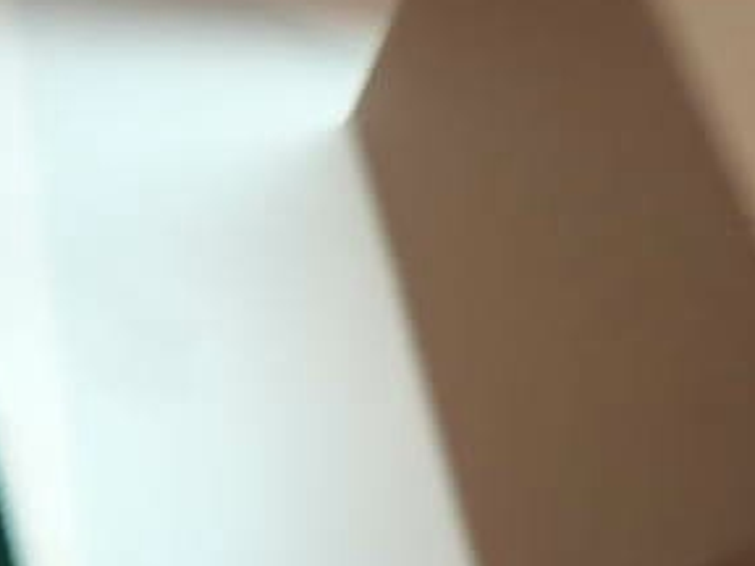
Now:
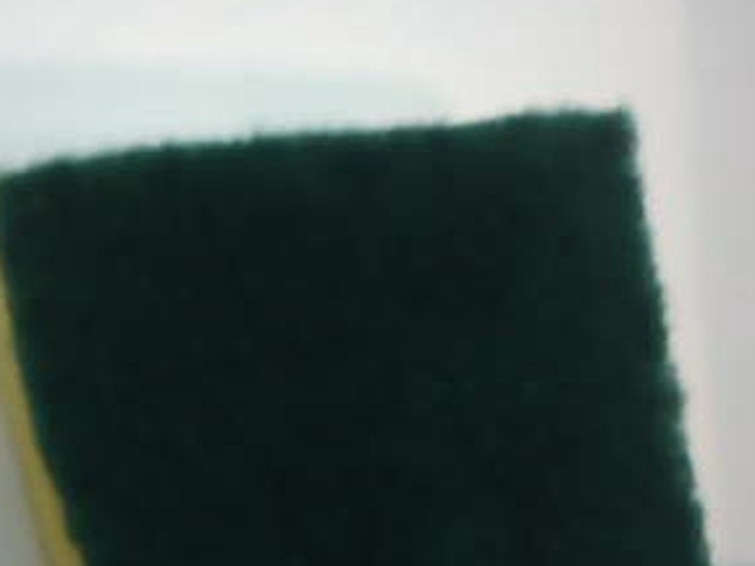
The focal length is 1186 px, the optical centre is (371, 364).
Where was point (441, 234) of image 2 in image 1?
out of view
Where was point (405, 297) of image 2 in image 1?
out of view
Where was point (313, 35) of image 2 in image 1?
out of view
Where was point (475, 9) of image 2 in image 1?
out of view
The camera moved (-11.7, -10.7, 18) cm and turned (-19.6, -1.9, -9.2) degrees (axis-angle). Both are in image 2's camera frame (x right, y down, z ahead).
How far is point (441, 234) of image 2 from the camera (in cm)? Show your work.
In image 1: out of view, so can't triangulate
Depth ≈ 12.0 cm
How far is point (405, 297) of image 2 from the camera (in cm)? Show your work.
In image 1: out of view, so can't triangulate
Depth ≈ 11.8 cm
